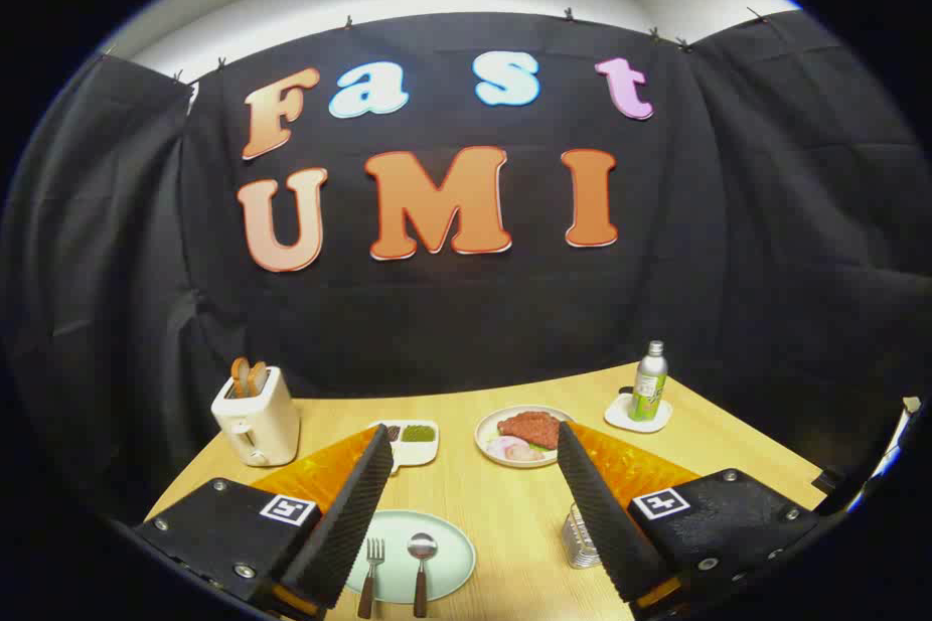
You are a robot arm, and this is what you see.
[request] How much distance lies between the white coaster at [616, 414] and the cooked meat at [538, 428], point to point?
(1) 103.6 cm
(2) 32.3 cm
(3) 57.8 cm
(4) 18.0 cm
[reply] 4
